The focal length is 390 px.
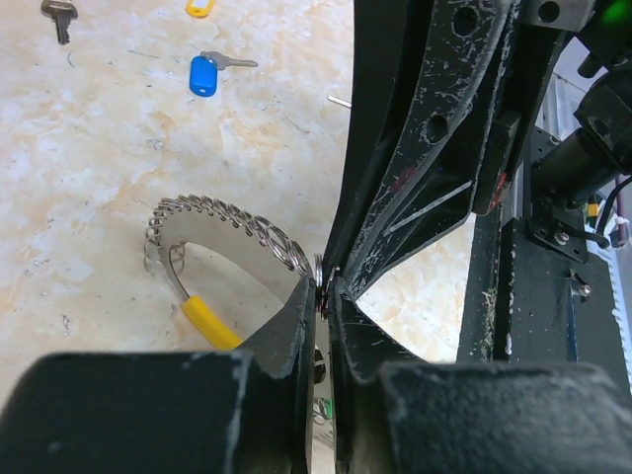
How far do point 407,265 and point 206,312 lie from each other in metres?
0.159

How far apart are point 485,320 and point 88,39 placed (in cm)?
40.3

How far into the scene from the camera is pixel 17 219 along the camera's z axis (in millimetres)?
219

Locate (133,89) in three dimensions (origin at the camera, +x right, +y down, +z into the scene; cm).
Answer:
(-14.7, -11.6, 30.0)

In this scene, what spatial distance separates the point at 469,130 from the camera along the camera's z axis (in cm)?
14.6

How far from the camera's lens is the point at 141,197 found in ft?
0.836

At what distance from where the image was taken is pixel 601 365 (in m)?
0.315

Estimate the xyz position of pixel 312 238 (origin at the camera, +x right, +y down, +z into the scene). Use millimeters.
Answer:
(-6, 1, 287)

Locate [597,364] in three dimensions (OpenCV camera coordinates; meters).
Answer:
(0.227, 0.104, 0.313)

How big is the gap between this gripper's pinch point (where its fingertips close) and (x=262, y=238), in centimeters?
3.6

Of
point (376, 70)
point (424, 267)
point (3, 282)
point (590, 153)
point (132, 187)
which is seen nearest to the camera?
point (376, 70)

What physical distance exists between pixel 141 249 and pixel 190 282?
0.119ft

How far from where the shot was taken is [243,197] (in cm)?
28.4

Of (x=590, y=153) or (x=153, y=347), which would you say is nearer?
(x=153, y=347)

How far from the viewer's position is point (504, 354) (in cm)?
29.7

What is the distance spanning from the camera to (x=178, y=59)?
0.335 metres

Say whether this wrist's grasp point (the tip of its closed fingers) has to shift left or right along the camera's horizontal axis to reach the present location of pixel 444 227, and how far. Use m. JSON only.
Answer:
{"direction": "right", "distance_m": 0.056}

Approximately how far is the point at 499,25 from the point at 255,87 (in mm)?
280

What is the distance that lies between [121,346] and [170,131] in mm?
163

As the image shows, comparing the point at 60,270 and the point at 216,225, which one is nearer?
the point at 216,225

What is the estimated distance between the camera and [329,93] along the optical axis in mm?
388

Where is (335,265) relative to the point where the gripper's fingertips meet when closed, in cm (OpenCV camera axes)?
(0.5, -0.8, 0.3)

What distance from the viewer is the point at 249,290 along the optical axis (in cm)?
24.8

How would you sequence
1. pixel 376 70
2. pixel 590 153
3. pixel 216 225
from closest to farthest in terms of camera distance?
pixel 376 70, pixel 216 225, pixel 590 153

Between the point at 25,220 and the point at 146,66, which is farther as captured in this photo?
the point at 146,66

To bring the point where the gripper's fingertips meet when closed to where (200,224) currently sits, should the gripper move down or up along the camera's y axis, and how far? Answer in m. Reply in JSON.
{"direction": "up", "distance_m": 0.025}

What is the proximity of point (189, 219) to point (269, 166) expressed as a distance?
0.132m
